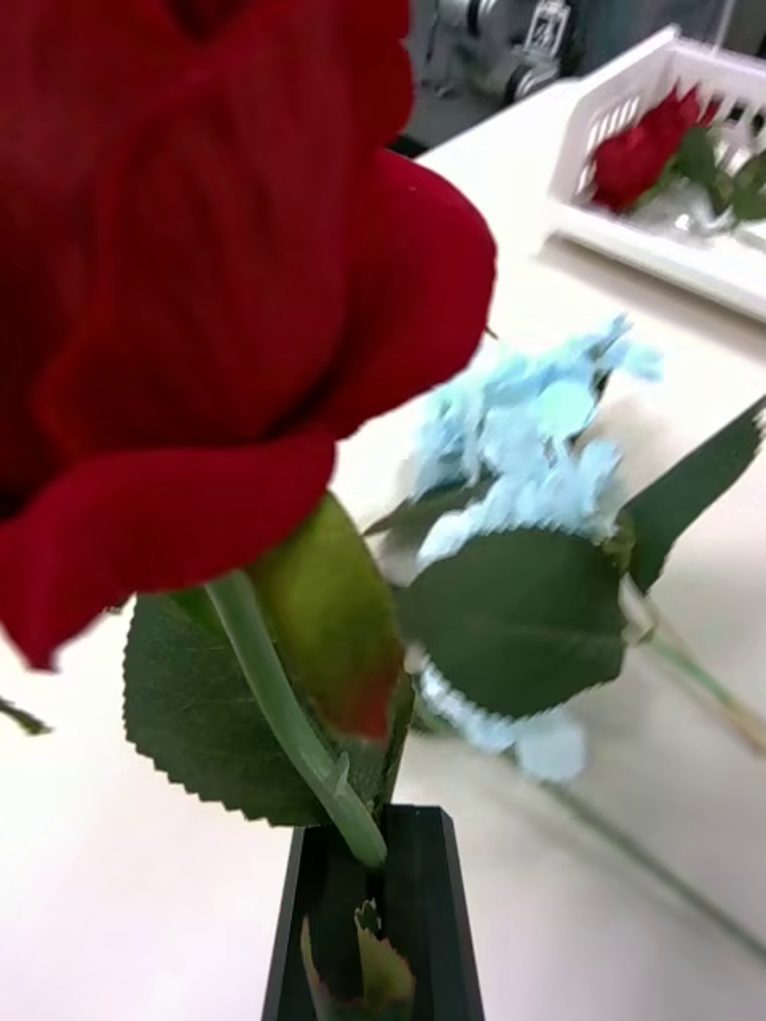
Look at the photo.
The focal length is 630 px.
distance from camera to the red rose located at column 626, row 168?
Options: 16.3 in | 23.4 in | 33.8 in | 48.7 in
23.4 in
What is the true 3D distance from the leaf located at column 525, row 622 to the red rose located at column 626, row 168?
Options: 6.1 in | 39.0 in | 21.0 in | 11.3 in
21.0 in
Tell me the width of the leaf located at column 525, row 622 in the real world.
Options: 3.6 in | 7.3 in | 14.8 in
3.6 in
